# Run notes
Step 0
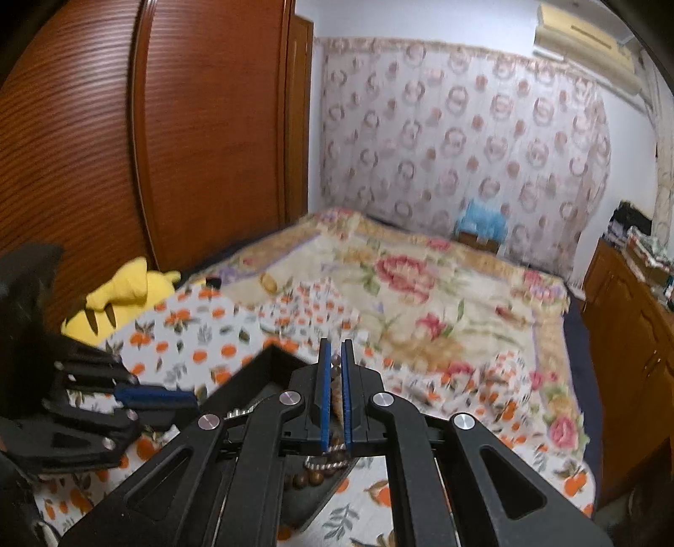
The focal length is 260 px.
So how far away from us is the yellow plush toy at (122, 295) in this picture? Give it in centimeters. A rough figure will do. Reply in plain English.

I'd say 50 cm.

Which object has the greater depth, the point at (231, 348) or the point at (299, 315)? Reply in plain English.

That's the point at (299, 315).

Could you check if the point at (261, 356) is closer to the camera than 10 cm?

no

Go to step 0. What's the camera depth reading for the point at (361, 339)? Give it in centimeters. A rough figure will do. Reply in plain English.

The point at (361, 339) sits about 61 cm away.

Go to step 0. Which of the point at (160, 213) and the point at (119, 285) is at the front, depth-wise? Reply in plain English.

The point at (119, 285), I think.

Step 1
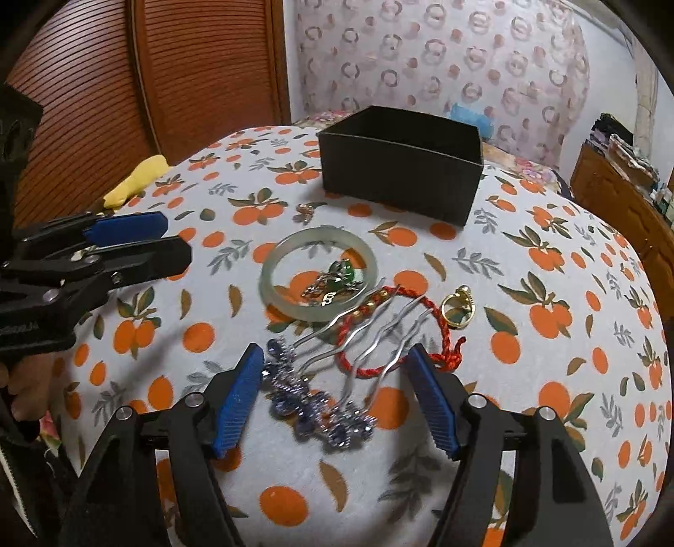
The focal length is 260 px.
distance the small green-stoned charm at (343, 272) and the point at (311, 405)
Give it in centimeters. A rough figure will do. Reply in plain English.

Estimated: 8 cm.

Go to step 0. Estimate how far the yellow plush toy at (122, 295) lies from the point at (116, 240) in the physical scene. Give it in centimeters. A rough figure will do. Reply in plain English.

My estimate is 30 cm.

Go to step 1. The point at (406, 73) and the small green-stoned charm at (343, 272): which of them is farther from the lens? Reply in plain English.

That would be the point at (406, 73).

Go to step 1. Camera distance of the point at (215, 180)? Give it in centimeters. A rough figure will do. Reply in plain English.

It's about 26 cm away.

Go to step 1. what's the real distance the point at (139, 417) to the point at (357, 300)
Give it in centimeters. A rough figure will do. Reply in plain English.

Looks like 12 cm.

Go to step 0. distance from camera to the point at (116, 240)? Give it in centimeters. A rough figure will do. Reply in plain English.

That's 63 cm.

